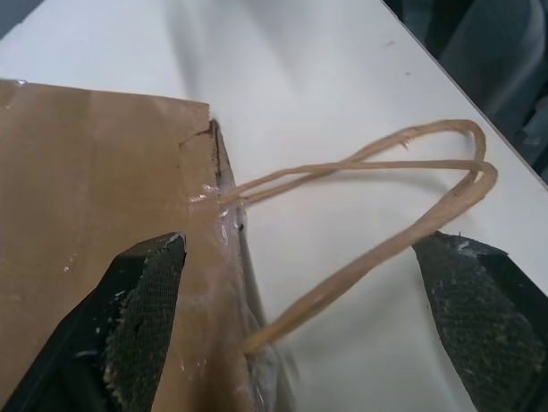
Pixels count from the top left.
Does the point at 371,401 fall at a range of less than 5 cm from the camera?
no

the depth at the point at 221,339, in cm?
It's about 11.9 cm away.

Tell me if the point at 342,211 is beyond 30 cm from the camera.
no

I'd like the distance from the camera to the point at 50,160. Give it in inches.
Roughly 5.9 in from the viewpoint.

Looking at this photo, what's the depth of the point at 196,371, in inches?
It's 4.4 in away.

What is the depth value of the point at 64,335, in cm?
6.0 cm or so.

